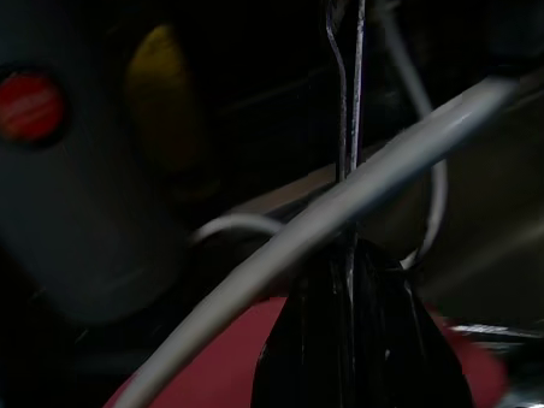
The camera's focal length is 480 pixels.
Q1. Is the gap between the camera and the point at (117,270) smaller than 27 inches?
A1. Yes.

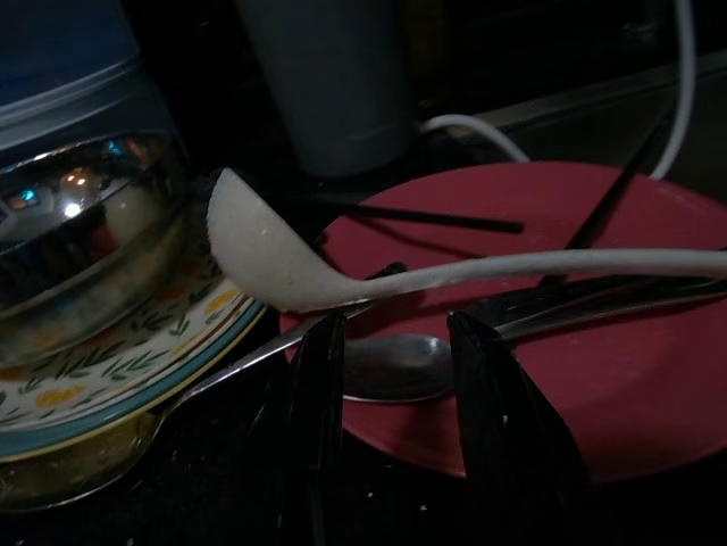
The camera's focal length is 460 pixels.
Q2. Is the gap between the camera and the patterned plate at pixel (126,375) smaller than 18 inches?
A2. Yes.

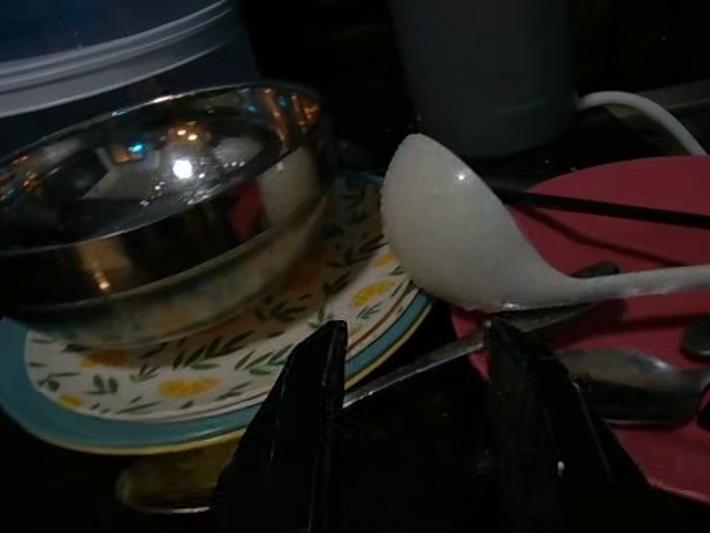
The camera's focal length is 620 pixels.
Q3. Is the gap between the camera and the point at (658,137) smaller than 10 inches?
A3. No.

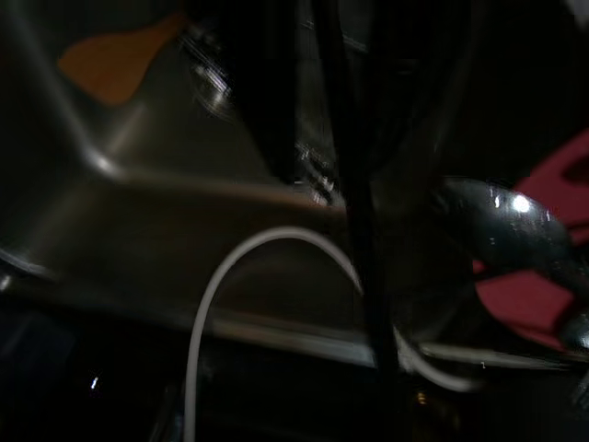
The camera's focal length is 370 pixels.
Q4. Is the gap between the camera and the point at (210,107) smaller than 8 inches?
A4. No.

